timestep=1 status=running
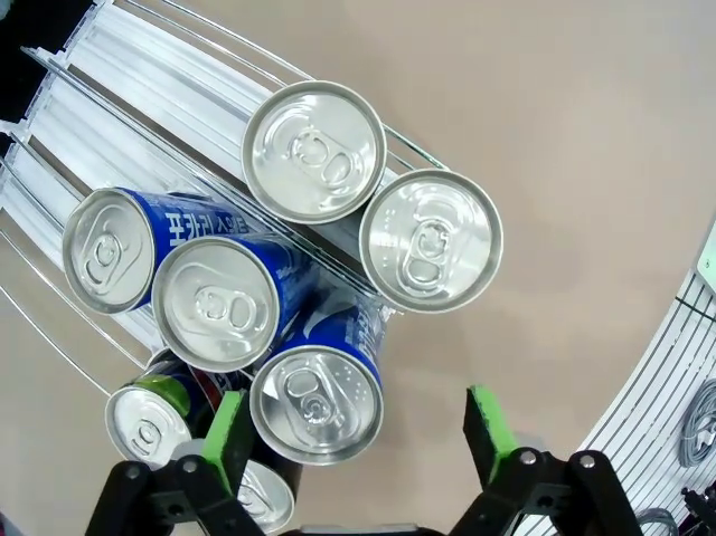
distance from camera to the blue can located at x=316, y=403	5.7 inches
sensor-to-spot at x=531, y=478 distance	3.4 inches
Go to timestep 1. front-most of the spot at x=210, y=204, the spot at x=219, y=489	The spot at x=219, y=489
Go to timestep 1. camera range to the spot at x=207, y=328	5.7 inches
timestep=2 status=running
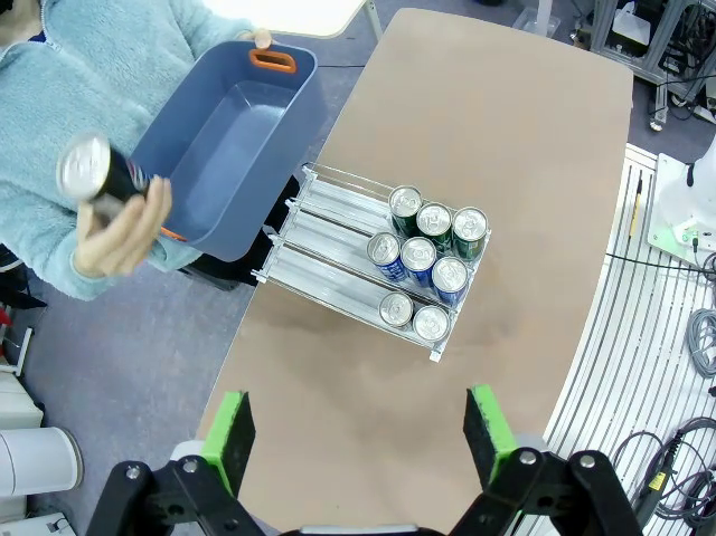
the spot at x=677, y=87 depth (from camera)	54.5 inches
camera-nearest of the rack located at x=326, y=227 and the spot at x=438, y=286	The spot at x=438, y=286
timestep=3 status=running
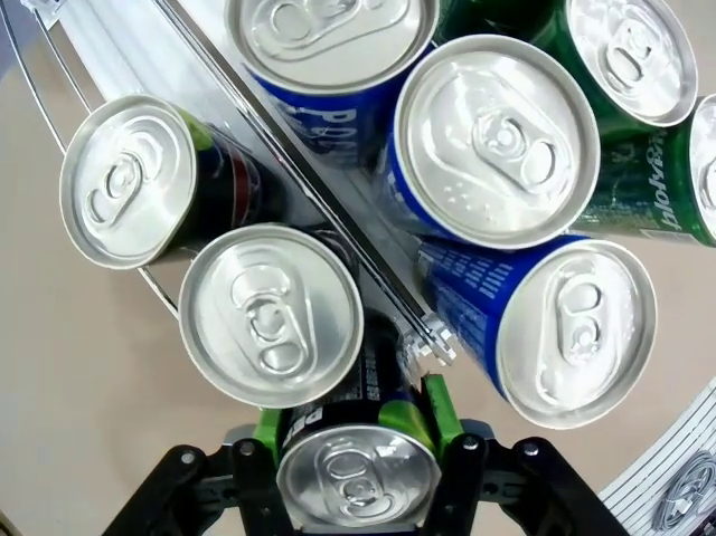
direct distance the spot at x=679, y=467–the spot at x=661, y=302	16.6 inches
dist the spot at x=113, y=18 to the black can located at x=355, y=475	11.9 inches
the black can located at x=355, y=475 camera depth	4.0 inches
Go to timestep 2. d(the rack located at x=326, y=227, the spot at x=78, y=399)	82.7 inches
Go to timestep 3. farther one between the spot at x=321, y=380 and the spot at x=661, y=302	The spot at x=661, y=302
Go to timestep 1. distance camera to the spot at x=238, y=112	10.5 inches
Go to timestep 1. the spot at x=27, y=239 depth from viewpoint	11.0 inches
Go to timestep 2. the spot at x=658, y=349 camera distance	27.0 inches
